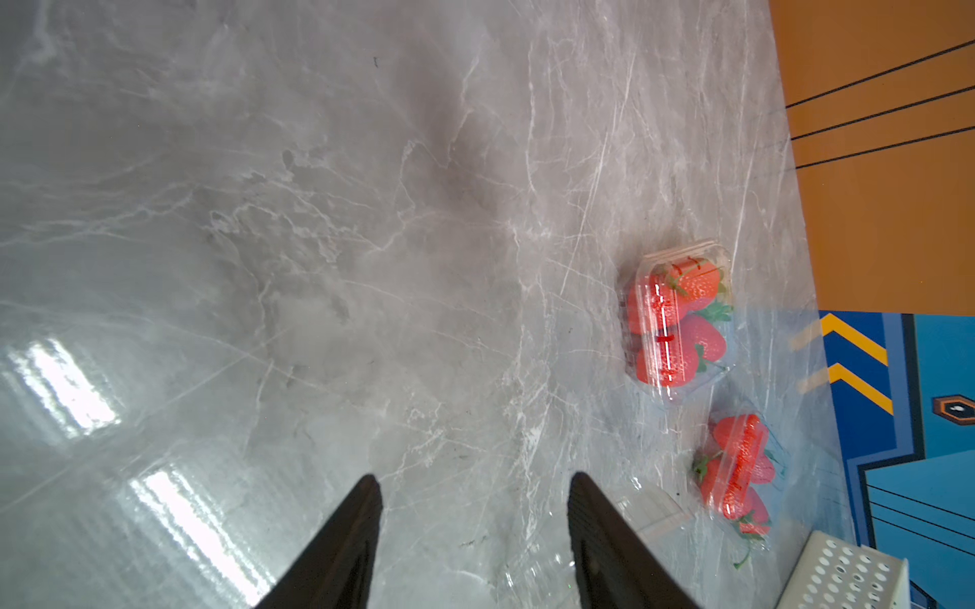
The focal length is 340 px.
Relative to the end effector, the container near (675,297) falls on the right.
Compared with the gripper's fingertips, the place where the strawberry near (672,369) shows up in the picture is higher.
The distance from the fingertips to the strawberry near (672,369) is 193 millimetres.
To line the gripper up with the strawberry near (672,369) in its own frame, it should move 134 millimetres right and 58 millimetres down.
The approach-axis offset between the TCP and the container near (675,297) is 146 millimetres.
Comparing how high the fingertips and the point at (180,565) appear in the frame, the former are higher.
